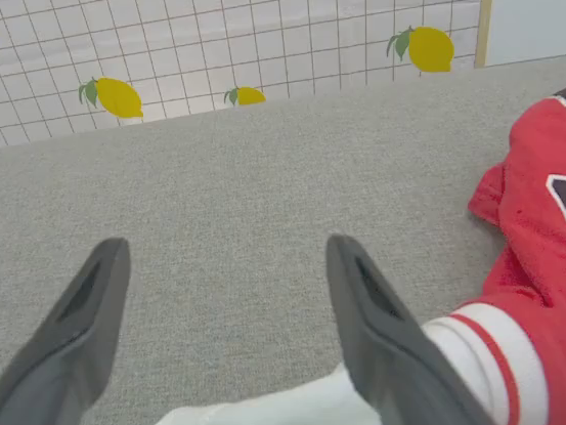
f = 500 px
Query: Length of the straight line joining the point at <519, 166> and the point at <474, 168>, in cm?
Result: 6.6 centimeters or so.
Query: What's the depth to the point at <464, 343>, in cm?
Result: About 15.7 centimeters.
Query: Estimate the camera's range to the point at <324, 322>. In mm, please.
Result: Its depth is about 228 millimeters.
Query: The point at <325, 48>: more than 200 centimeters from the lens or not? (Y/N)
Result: N.
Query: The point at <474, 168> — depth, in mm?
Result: About 312 millimeters from the camera.
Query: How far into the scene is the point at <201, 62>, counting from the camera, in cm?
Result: That's 91.4 centimeters.
